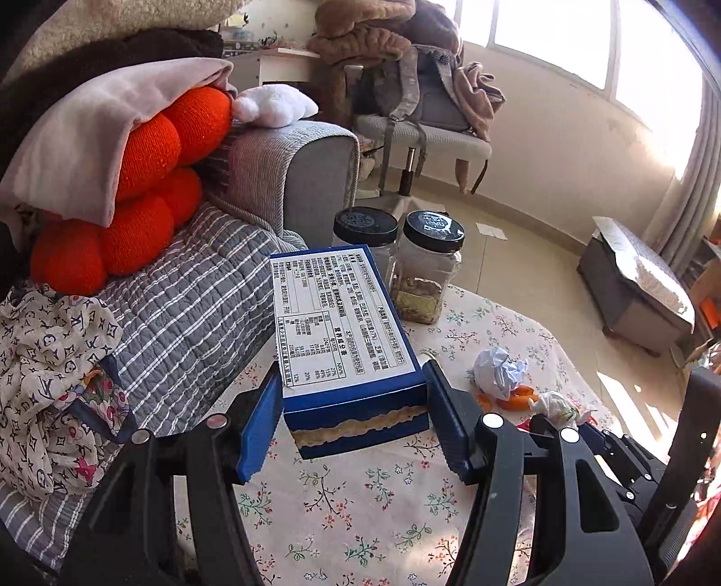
Question: The blue box near 347,338 is it farther from camera than the paper ball near 498,370? Write 1 for yes and 0 for no.
Answer: 0

Question: From where the camera sits, does point 157,149 lie nearer than point 234,337? Write 1 for yes and 0 for no.
Answer: 1

Question: For my depth test, please say which of the floral table near 361,510 and point 309,152 is the farther object.
Answer: point 309,152

Question: Please report the distance between the lens and point 348,429. Use cm.
Answer: 10.2

